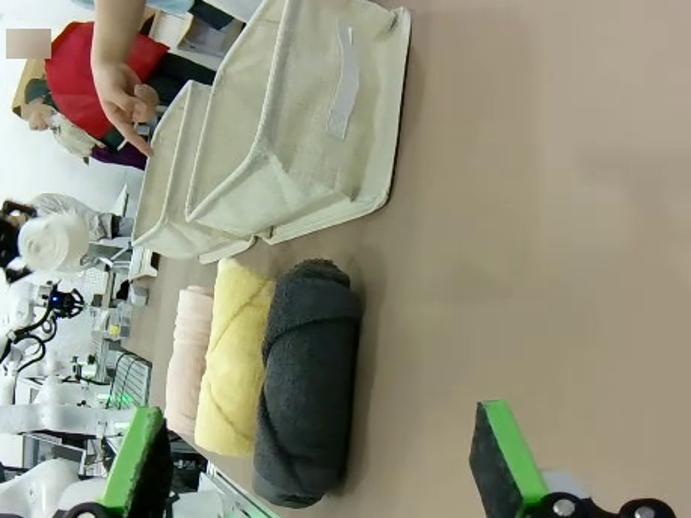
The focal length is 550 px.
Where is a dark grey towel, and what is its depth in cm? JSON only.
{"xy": [311, 336], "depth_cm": 45.3}
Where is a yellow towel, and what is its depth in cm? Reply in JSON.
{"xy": [231, 385], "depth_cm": 60.4}
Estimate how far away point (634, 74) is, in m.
0.282
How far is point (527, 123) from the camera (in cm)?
35.9
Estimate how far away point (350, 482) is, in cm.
46.0
